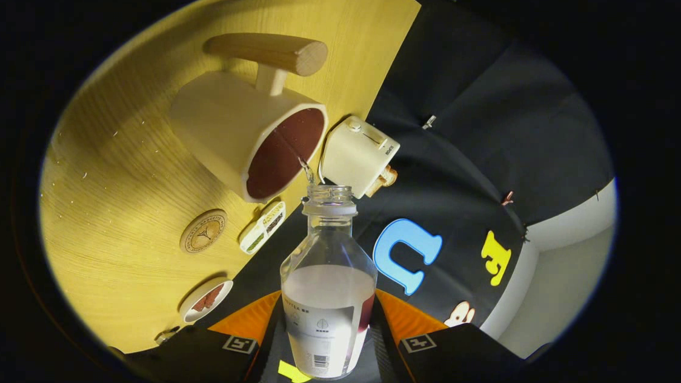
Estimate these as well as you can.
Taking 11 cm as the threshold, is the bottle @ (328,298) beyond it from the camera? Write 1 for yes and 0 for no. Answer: 0
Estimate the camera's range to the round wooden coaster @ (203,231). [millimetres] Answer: It's about 229 mm away.
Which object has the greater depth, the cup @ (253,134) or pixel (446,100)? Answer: Pixel (446,100) is further away.
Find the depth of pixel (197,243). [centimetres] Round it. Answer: Looks like 23 cm.
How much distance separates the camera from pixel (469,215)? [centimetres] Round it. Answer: About 95 cm.
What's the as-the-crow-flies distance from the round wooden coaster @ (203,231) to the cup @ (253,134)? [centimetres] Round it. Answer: ~22 cm
